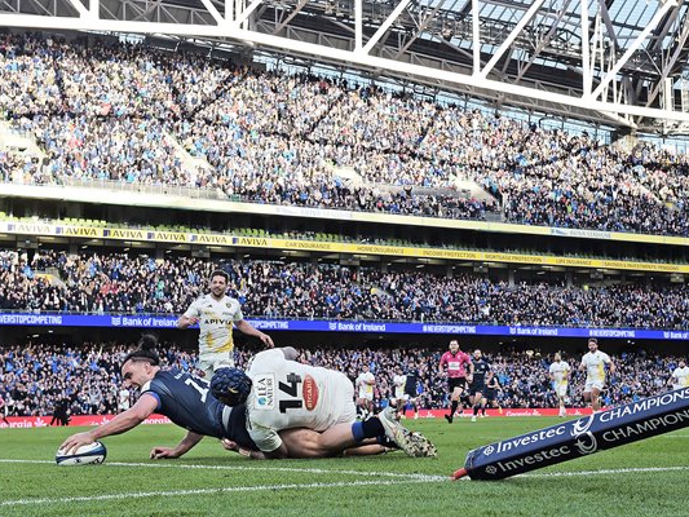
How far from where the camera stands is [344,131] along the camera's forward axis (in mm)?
55752

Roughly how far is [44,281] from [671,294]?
35.2 meters

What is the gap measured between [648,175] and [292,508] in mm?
62045

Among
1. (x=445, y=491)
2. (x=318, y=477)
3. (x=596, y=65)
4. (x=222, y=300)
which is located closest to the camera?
(x=445, y=491)

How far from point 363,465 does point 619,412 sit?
3036mm

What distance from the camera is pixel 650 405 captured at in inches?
231

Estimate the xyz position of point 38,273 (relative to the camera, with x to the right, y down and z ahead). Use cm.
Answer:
(-1228, 60, 4364)

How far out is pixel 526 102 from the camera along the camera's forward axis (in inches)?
2512

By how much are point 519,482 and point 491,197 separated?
51.2 meters

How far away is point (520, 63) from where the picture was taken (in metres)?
61.2

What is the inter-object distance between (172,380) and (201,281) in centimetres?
3662

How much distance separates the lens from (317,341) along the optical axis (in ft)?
166

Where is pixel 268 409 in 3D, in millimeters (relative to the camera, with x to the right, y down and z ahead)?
(-612, 1209, 8725)

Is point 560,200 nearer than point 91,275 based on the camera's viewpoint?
No

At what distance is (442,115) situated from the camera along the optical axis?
60.5 metres

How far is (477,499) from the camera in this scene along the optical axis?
19.6ft

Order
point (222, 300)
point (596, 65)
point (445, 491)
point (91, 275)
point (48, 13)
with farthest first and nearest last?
point (596, 65) → point (48, 13) → point (91, 275) → point (222, 300) → point (445, 491)

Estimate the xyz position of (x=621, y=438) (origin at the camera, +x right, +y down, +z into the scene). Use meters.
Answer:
(1.53, 1.00, 5.99)

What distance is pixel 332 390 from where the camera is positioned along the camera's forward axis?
9025 millimetres

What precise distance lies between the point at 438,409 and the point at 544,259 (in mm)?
16360

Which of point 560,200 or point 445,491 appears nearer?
point 445,491

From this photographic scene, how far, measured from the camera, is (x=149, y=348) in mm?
9938
